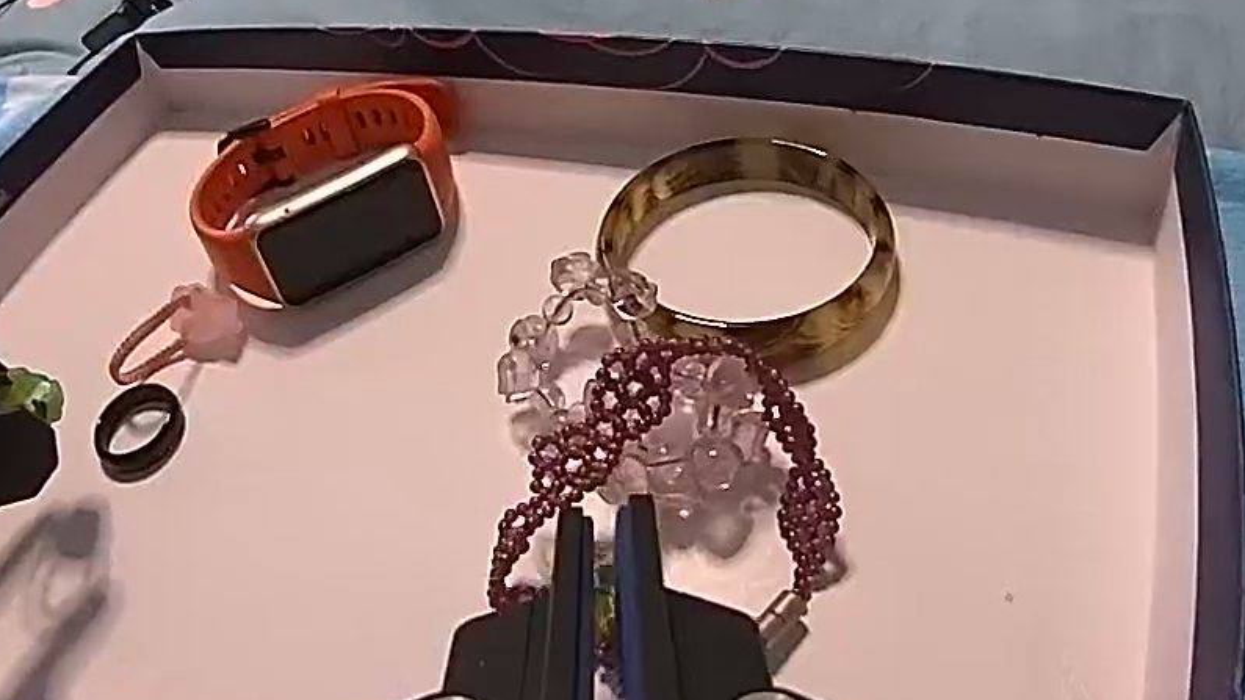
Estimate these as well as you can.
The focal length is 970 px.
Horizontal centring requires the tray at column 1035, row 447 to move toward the left.
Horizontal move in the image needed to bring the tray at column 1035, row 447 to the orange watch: left.
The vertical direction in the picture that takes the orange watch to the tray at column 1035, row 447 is down.
